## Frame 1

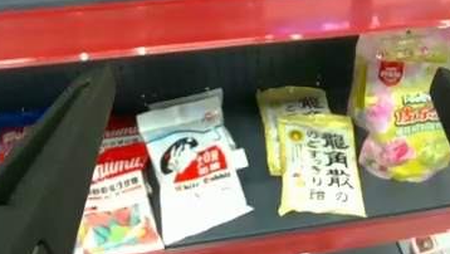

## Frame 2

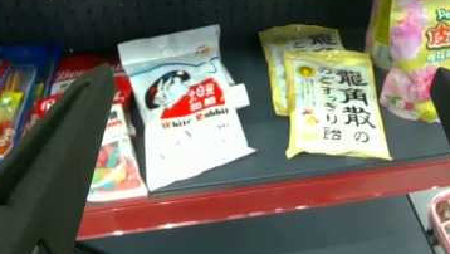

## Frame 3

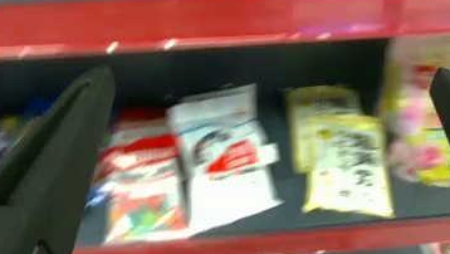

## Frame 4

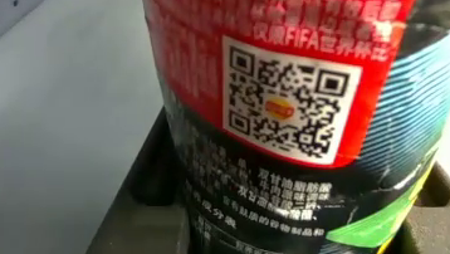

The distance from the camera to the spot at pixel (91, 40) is 321 mm.
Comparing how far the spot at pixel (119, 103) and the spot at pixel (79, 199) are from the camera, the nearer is the spot at pixel (79, 199).
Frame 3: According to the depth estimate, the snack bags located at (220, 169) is 653 mm from the camera.
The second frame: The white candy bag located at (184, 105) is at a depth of 536 mm.
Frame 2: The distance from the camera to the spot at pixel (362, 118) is 535 mm.
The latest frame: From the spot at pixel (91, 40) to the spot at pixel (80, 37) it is 10 mm.
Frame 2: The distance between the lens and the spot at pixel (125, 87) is 552 mm.
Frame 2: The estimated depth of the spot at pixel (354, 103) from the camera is 549 mm.
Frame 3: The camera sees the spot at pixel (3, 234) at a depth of 74 mm.
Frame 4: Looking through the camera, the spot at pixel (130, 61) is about 304 mm away.
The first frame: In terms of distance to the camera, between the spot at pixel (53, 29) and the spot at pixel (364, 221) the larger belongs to the spot at pixel (364, 221).
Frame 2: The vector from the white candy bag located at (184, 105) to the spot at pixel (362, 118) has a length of 234 mm.
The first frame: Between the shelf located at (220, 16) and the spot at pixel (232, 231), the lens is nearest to the shelf located at (220, 16).
